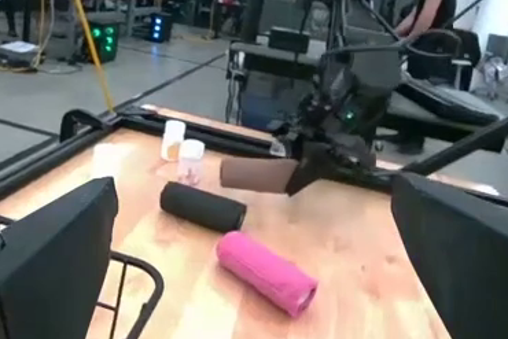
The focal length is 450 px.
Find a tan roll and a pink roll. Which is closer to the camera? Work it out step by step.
Tan roll: pixel (258, 174), depth ~ 60.8 cm
Pink roll: pixel (280, 280), depth ~ 41.9 cm
Compare the depths: 41.9 < 60.8
Answer: pink roll
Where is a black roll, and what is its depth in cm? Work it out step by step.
Pixel: (216, 212)
Opposite edges: (161, 194), (241, 221)
Size in the image = sqrt((241 - 161)**2 + (221 - 194)**2) = 84 px
Real size ~ 10.5 cm
Distance from the camera = focal length * real size / size in the image = 450 * 10.5 / 84 = 56.2 cm
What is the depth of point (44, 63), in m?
4.568
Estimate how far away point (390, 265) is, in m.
0.531
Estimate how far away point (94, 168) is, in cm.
64.8
